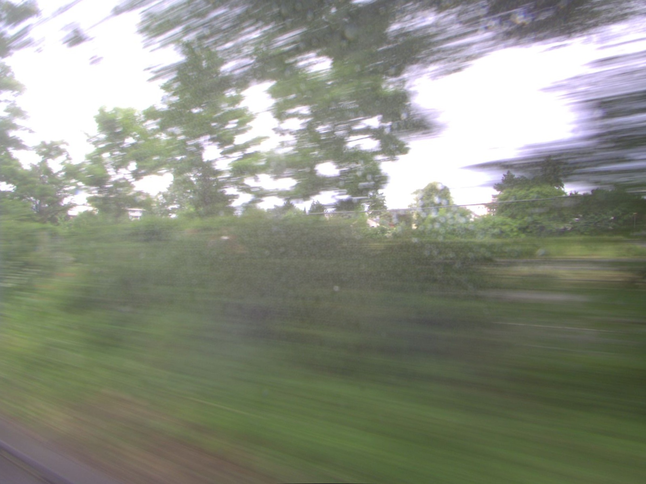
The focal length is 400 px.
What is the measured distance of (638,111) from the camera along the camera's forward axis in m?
2.55

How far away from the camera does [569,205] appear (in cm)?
226

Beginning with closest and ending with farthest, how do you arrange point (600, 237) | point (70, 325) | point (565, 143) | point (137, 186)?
1. point (565, 143)
2. point (600, 237)
3. point (70, 325)
4. point (137, 186)

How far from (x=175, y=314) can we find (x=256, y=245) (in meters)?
1.00

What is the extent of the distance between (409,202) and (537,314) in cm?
137

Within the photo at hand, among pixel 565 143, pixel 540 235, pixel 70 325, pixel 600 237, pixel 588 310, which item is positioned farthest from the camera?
pixel 70 325

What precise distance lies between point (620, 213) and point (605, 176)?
0.37m

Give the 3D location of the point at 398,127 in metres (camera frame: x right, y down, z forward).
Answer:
(0.52, -0.76, 2.77)

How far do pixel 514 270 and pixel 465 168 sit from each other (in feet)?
2.84

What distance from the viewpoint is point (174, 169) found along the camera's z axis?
678 inches

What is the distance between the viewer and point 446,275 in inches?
126

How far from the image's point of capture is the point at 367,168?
296cm

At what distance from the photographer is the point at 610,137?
7.95 feet

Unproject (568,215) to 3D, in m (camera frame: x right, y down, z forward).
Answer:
(1.50, -0.16, 2.43)

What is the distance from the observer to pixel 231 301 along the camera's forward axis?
3.47 meters

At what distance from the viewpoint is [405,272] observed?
10.3ft

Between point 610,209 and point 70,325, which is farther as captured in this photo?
point 70,325

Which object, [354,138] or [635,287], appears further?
[354,138]

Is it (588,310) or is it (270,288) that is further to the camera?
(270,288)

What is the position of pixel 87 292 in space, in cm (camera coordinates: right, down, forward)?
(-260, 54, 438)

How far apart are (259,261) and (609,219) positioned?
273 centimetres

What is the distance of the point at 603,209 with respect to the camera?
2.45 m

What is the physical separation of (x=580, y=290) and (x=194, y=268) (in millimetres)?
3732
